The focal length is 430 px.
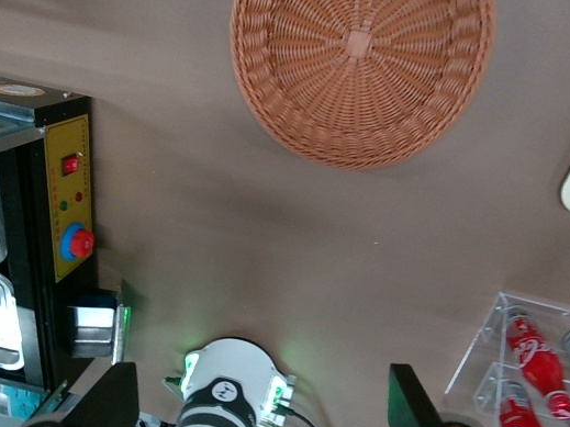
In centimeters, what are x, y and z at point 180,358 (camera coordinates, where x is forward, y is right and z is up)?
(78.9, -19.5, -27.1)

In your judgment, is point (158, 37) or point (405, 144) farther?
point (158, 37)

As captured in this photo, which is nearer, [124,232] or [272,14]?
[272,14]

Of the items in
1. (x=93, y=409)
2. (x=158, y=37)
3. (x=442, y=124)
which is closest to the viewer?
(x=93, y=409)

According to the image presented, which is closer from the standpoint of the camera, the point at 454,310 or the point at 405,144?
the point at 405,144

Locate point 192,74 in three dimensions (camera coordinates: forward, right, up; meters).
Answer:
(0.587, -0.124, 0.188)

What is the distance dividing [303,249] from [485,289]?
0.935ft

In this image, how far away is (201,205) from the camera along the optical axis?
0.66 meters

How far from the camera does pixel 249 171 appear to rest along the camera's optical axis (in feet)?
2.05

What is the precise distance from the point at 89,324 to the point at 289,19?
0.56 metres

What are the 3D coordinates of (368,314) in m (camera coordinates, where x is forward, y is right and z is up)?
(0.686, 0.137, -0.165)

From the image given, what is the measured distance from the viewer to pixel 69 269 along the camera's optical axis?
2.138 ft

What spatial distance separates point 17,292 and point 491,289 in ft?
2.30

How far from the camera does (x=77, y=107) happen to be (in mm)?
596

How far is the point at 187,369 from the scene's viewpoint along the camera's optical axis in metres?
0.76

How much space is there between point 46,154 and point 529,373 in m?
0.68

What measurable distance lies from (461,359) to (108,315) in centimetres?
58.7

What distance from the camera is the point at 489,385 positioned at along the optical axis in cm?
64.3

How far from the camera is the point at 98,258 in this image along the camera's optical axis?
732mm

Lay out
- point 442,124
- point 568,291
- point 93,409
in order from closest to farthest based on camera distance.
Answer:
1. point 93,409
2. point 442,124
3. point 568,291

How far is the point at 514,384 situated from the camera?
575 millimetres

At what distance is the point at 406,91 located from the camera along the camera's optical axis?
53.5 centimetres

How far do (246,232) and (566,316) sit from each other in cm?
50.8
